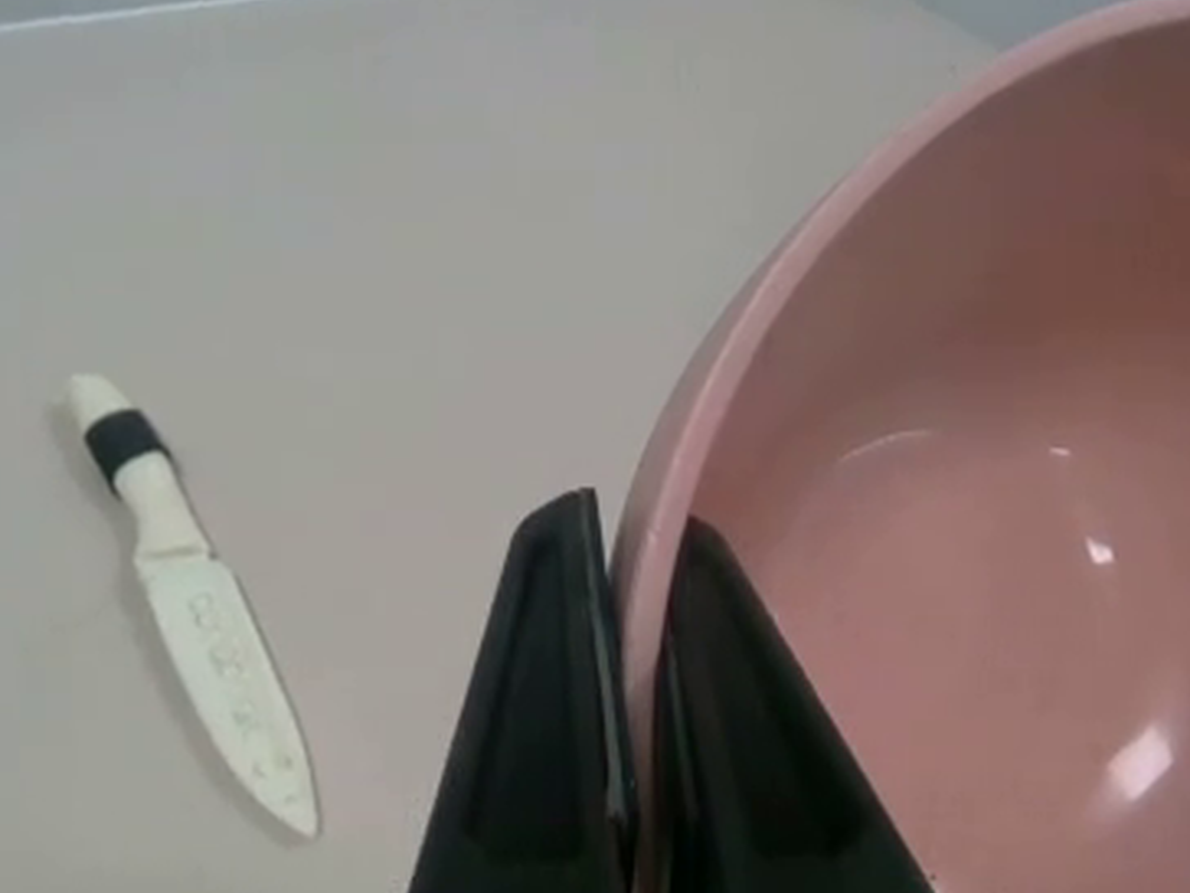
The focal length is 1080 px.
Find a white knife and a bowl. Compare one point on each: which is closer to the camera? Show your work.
White knife: pixel (197, 596), depth ≈ 33.7 cm
Bowl: pixel (1119, 439), depth ≈ 16.3 cm
Depths: 16.3 < 33.7
Closer to the camera: bowl
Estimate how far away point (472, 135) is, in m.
0.615
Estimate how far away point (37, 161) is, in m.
0.533
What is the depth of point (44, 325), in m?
0.439
